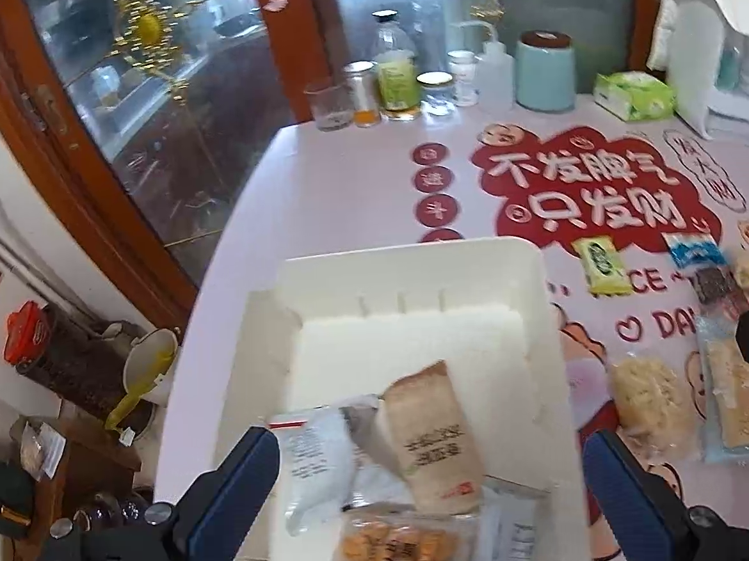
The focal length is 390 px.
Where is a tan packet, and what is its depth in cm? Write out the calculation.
Position in the image: (436, 441)
Edge pixels: (398, 457), (469, 430)
Size in the image = sqrt((469 - 398)^2 + (457 - 430)^2) = 76 px
Actual size: about 6.0 cm
Depth = focal length * actual size / size in the image = 390 * 6.0 / 76 = 30.8 cm
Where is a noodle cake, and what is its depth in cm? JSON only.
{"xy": [650, 403], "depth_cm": 27.1}
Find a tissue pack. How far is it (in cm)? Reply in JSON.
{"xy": [634, 96], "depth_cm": 51.2}
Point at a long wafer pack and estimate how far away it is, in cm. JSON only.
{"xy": [746, 403], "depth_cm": 25.6}
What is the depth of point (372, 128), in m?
0.607
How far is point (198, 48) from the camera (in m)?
0.529
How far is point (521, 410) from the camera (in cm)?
31.3
